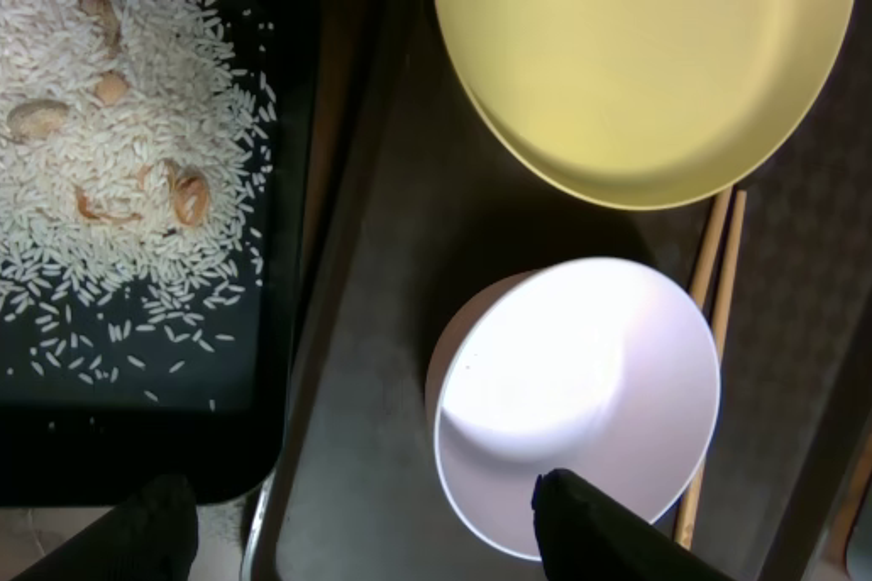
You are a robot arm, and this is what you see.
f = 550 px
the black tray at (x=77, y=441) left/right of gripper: left
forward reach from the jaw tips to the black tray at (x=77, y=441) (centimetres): 9.3
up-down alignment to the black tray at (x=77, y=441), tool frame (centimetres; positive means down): 6.5
